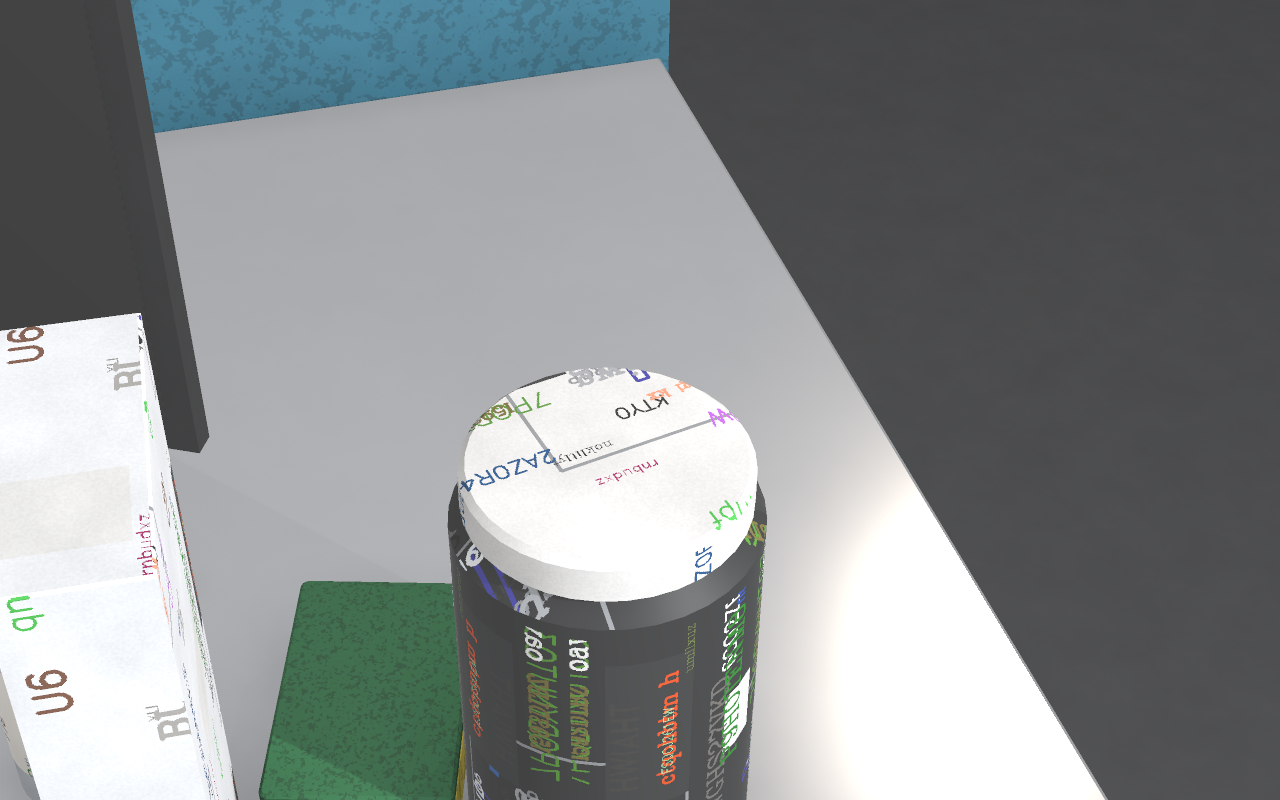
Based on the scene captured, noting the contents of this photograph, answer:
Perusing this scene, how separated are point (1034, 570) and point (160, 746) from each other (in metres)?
1.615

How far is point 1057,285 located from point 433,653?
182.4 cm

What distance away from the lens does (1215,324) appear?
7.521 ft

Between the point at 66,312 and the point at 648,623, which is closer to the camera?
the point at 648,623

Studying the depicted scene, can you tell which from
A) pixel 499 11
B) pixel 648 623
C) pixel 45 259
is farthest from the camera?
pixel 499 11

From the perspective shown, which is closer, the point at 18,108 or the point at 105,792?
the point at 105,792

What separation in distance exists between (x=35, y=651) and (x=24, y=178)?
0.561 feet

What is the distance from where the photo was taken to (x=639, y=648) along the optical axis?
19.76 inches

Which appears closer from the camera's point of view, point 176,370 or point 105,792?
point 105,792

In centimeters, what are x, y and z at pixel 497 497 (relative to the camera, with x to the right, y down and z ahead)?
(-3.7, 2.6, 50.4)

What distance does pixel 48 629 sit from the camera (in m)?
0.419

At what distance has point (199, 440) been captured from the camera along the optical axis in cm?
59.6

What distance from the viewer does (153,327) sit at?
1.861 feet

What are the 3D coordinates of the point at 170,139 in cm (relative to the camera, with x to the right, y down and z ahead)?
(-22.2, -12.3, 91.1)

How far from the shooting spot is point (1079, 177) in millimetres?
2527

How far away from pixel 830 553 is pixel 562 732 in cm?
20.5

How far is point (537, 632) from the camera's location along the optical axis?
19.77 inches

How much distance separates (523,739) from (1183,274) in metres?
1.978

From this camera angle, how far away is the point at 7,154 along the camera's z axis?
0.536m

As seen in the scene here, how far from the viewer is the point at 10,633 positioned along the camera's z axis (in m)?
0.417

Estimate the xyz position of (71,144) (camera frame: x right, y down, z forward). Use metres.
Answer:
(-0.156, -0.070, 0.529)

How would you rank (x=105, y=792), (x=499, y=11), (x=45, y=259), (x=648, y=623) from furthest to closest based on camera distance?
(x=499, y=11) → (x=45, y=259) → (x=648, y=623) → (x=105, y=792)

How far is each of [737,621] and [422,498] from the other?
23.3 centimetres
